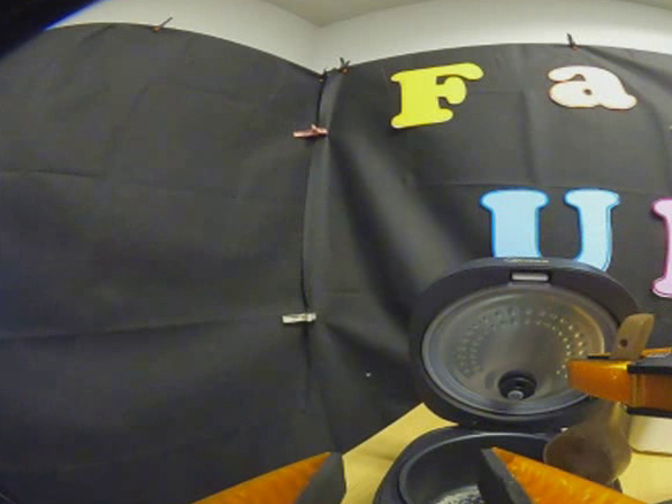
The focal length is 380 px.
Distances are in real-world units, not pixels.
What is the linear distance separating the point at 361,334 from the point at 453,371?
719 millimetres

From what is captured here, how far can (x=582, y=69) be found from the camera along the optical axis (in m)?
0.707

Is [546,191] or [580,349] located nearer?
[580,349]

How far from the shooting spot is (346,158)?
1.106 m

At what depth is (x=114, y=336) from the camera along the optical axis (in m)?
0.725

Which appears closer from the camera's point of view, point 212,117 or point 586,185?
point 586,185

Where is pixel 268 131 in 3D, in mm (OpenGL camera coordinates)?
(-219, 424, -1074)

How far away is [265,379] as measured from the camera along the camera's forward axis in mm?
1025

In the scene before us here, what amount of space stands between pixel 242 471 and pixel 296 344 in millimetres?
493

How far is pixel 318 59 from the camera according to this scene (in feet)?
4.038

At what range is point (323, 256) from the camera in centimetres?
114.0

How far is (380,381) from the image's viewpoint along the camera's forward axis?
3.515 feet

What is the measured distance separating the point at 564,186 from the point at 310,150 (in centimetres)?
79.4

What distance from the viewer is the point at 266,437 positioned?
995 mm

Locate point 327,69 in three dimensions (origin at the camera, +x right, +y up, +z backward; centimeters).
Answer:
(-6.6, 76.2, -119.9)

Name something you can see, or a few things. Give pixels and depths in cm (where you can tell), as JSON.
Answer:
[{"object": "rice cooker", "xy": [463, 490], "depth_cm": 34.5}, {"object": "wooden spoon", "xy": [595, 434]}]

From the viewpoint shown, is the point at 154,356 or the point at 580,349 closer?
the point at 580,349

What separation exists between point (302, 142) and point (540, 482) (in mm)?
1205
